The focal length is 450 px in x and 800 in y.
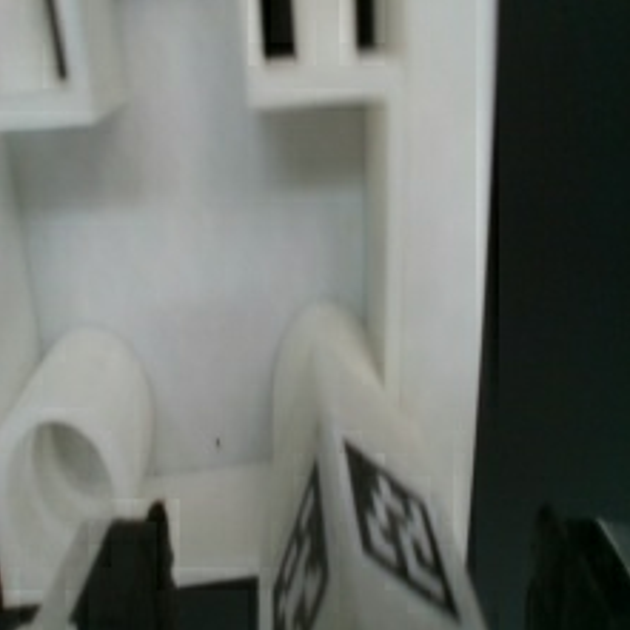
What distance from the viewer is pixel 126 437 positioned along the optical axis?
4.64 inches

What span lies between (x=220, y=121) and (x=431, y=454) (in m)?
0.075

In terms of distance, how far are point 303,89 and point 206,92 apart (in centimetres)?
3.2

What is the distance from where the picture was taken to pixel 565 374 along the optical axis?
151 millimetres

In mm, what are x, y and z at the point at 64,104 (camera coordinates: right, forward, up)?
(-53, 97, 25)

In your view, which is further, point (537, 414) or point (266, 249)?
point (537, 414)

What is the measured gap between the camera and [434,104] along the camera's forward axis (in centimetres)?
10.0

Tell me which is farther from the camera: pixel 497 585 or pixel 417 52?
pixel 497 585

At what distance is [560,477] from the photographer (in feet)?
0.524

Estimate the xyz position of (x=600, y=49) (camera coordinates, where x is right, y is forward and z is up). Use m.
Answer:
(0.083, 0.131, 0.044)

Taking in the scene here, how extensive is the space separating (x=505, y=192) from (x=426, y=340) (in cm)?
4.6

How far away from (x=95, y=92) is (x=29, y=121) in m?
0.014

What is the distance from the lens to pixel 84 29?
96 mm

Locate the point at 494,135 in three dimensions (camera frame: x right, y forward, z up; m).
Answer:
(0.052, 0.130, 0.029)

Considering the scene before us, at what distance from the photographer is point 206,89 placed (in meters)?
0.119

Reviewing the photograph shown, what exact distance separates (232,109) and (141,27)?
0.025 meters

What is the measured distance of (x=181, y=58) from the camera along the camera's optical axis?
11.7cm

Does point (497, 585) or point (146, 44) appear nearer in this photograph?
point (146, 44)

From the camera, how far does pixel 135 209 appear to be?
0.123 meters

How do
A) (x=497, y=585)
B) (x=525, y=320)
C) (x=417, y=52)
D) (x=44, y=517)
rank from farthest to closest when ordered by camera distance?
(x=497, y=585) > (x=525, y=320) > (x=44, y=517) > (x=417, y=52)

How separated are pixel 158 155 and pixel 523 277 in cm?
11.1

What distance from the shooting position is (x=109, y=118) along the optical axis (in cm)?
11.8

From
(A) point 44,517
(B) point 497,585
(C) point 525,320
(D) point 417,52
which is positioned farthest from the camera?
(B) point 497,585
